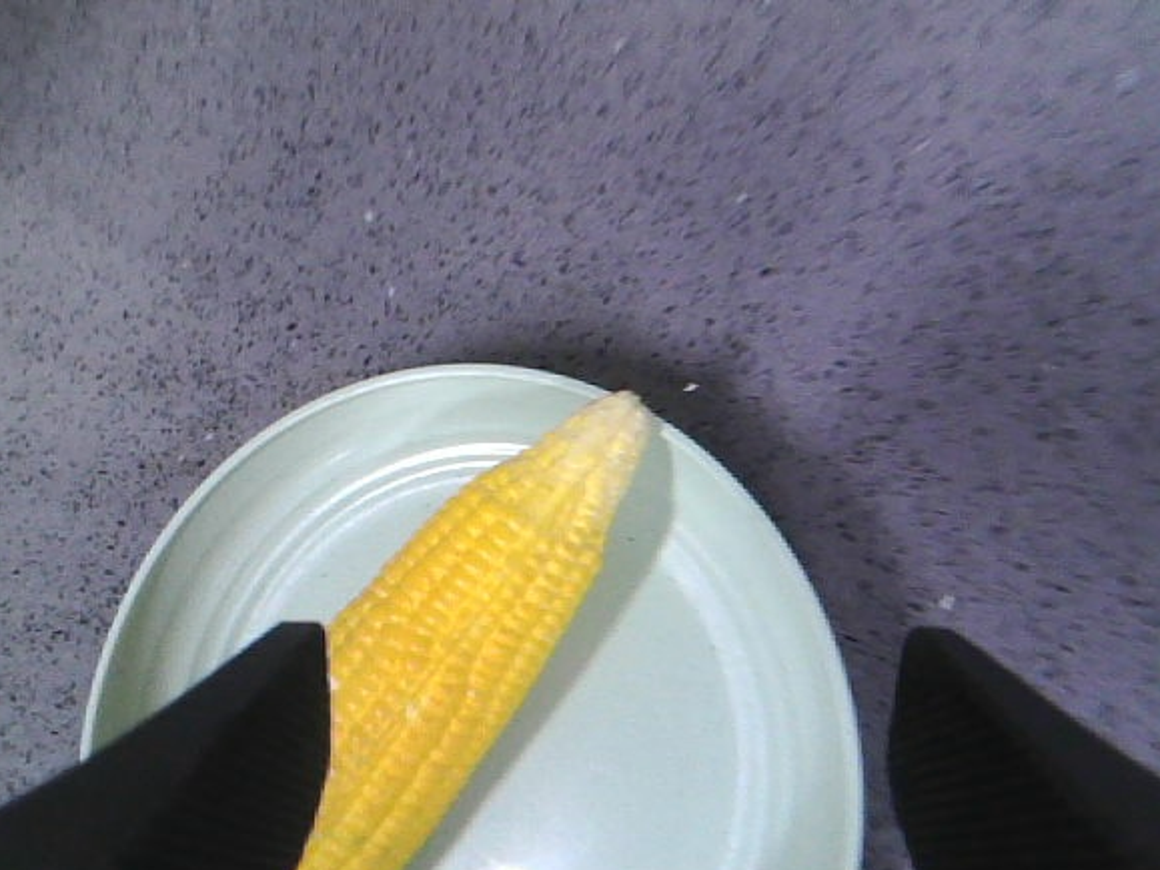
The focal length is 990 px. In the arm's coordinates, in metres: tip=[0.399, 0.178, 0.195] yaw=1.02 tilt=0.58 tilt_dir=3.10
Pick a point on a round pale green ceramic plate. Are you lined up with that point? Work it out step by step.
Round pale green ceramic plate: at (666, 806)
Spot straight below the gripper: (757, 642)
Error right in the picture ~ -0.023 m
Error up in the picture ~ -0.040 m
Picture right, in the arm's axes = (cos(yaw), sin(yaw)) = (cos(1.02), sin(1.02)) = (0.523, 0.852)
Picture up, in the arm's axes = (-sin(yaw), cos(yaw)) = (-0.852, 0.523)
Move = error right * picture right + error up * picture up = -0.023 * (0.523, 0.852) + (-0.040) * (-0.852, 0.523) = (0.022, -0.041) m
Goal = tip + move = (0.399, 0.178) + (0.022, -0.041) = (0.421, 0.137) m
Length of the move = sqrt(0.022**2 + (-0.041)**2) = 0.047 m
Lined up (within 0.02 m)? 0.047 >= 0.02, so no
